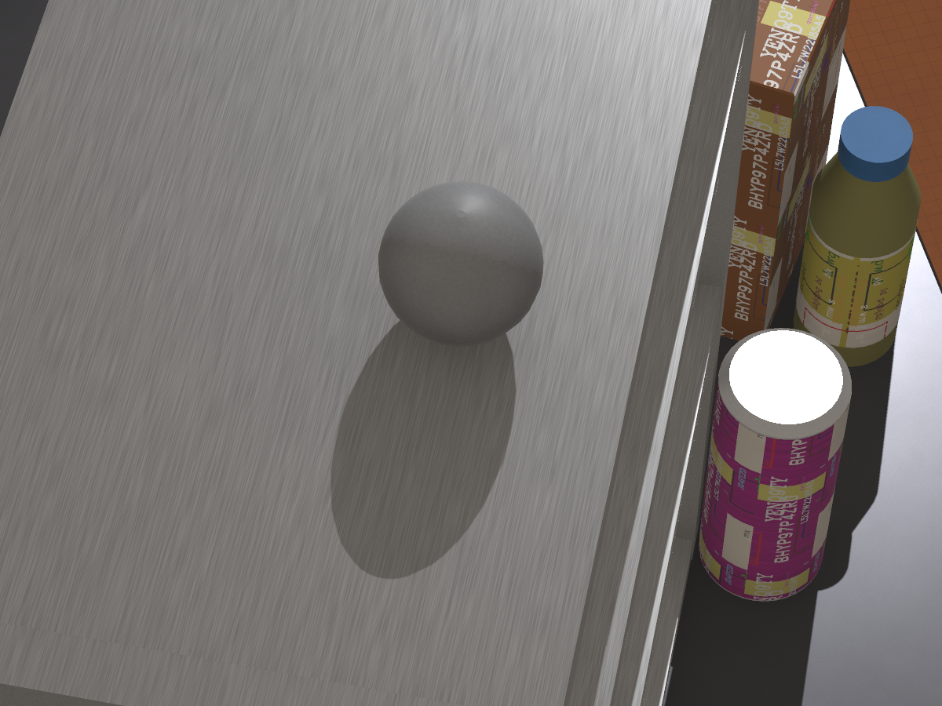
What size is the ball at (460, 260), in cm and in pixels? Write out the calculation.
Actual size: about 3.9 cm
Edge pixels: (460, 181), (460, 346)
Size in the image = 346 - 181 = 165 px
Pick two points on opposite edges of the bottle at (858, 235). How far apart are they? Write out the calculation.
Actual size: about 4.5 cm
Edge pixels: (807, 227), (912, 244)
Size in the image = sqrt((912 - 807)^2 + (244 - 227)^2) = 106 px
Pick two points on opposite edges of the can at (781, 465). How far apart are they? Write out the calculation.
Actual size: about 5.2 cm
Edge pixels: (709, 453), (836, 475)
Size in the image = sqrt((836 - 709)^2 + (475 - 453)^2) = 129 px
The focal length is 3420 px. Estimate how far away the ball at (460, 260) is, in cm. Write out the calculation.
Depth = focal length * actual size / size in the image = 3420 * 3.9 / 165 = 80.8 cm
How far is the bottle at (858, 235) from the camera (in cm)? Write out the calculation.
Depth = focal length * actual size / size in the image = 3420 * 4.5 / 106 = 145.2 cm
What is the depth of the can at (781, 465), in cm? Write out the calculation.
Depth = focal length * actual size / size in the image = 3420 * 5.2 / 129 = 137.9 cm
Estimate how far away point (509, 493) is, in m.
0.810
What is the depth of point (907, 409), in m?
1.507
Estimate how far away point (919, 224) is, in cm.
258.6
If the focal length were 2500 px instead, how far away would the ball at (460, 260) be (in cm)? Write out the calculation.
Depth = focal length * actual size / size in the image = 2500 * 3.9 / 165 = 59.1 cm
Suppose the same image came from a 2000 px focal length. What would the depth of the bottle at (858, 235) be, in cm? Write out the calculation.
Depth = focal length * actual size / size in the image = 2000 * 4.5 / 106 = 84.9 cm
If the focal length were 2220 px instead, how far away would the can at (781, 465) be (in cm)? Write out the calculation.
Depth = focal length * actual size / size in the image = 2220 * 5.2 / 129 = 89.5 cm
